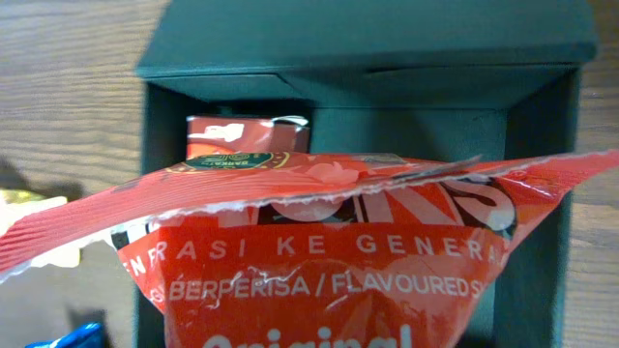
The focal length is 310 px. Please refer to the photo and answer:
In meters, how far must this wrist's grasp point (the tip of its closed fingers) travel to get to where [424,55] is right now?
0.100

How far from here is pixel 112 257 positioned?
0.902 feet

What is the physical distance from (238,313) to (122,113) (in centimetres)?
27.1

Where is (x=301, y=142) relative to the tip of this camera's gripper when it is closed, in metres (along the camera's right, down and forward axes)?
(-0.003, -0.053, 0.096)

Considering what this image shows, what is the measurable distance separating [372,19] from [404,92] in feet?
0.149

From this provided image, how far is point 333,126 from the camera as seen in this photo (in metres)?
0.214

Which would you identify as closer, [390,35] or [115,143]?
[390,35]

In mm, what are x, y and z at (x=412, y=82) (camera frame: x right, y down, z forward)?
(51, -43, 150)

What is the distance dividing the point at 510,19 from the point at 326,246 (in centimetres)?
11.7

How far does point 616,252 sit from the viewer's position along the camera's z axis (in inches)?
6.71

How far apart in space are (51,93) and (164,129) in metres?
0.209

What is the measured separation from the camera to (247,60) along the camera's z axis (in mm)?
147

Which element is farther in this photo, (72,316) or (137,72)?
(72,316)

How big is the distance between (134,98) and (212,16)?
146 mm

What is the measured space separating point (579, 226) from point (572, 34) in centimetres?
11.9

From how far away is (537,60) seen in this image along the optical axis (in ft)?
0.386

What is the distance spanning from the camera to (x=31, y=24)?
30.4 centimetres

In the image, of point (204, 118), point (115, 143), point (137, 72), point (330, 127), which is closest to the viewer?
point (137, 72)

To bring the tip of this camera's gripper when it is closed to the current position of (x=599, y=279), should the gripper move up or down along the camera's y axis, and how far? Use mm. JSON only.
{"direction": "down", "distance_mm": 25}

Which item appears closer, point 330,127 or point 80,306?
point 330,127

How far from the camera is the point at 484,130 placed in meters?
0.187

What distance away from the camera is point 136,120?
26.6cm

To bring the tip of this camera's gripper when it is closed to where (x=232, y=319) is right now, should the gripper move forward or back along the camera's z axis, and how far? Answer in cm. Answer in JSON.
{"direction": "back", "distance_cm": 3.9}

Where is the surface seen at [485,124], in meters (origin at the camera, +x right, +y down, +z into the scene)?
(0.107, -0.029, 0.187)

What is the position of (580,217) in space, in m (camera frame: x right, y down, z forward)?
(0.154, 0.026, 0.175)

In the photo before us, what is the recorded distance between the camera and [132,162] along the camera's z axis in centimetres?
26.7

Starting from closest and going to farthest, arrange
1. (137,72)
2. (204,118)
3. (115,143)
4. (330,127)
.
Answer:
(137,72) < (204,118) < (330,127) < (115,143)
